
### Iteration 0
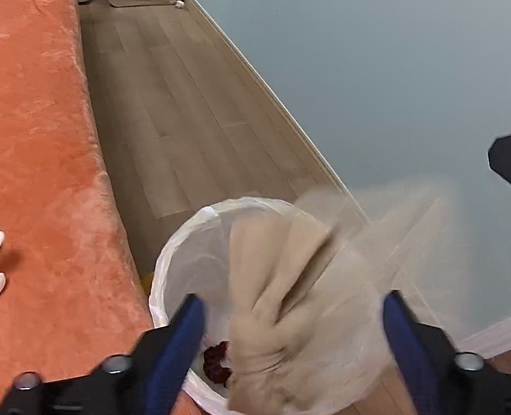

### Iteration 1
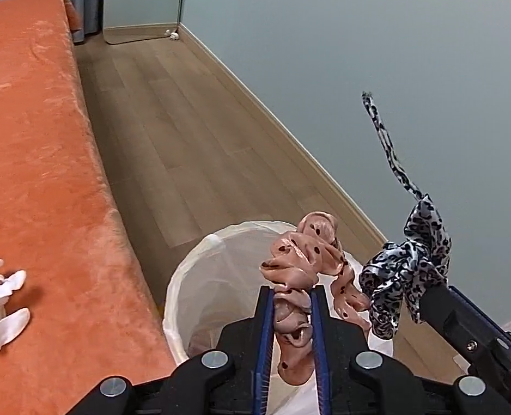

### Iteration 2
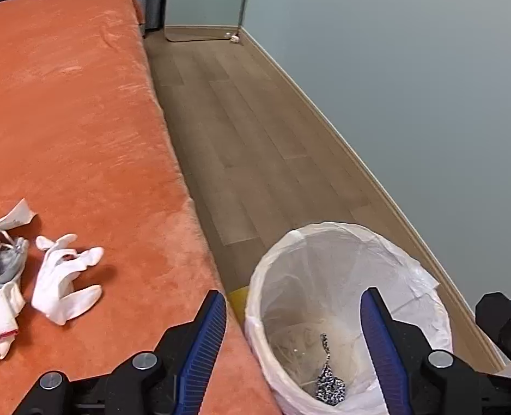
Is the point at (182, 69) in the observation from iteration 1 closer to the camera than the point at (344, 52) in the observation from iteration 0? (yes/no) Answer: No.
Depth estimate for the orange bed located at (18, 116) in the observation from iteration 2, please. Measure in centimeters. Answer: 48.7 centimeters.

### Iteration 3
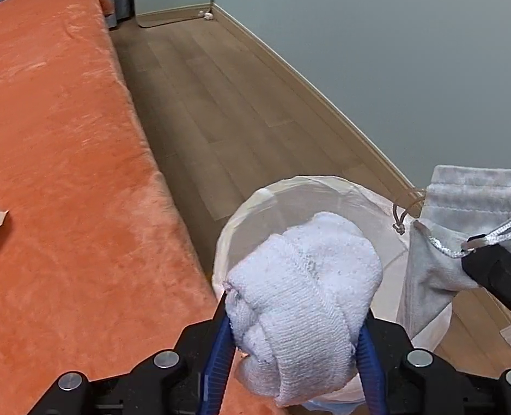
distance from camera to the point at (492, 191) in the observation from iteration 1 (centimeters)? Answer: 70.2 centimeters.
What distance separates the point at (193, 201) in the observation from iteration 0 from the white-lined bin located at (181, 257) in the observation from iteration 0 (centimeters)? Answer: 66.5 centimeters.
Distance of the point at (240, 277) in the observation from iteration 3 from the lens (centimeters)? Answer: 9.5 centimeters.
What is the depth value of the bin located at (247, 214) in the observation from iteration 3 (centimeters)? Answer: 35.3 centimeters.
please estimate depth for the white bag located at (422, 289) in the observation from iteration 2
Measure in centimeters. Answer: 39.0 centimeters.
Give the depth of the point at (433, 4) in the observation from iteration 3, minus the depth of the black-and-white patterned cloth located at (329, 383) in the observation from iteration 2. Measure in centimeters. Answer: 23.7 centimeters.
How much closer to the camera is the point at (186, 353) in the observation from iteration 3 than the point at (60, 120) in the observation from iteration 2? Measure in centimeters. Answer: 41.2 centimeters.
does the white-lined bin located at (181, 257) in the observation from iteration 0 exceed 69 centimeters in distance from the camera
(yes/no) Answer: No.
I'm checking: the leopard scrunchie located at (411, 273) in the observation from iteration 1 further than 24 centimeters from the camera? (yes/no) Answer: No.
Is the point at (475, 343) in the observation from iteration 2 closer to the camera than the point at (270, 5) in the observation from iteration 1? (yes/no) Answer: Yes.
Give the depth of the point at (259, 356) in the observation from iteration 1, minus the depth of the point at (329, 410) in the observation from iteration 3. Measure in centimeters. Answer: -20.5 centimeters.
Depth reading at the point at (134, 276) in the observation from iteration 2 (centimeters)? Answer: 35.5 centimeters.
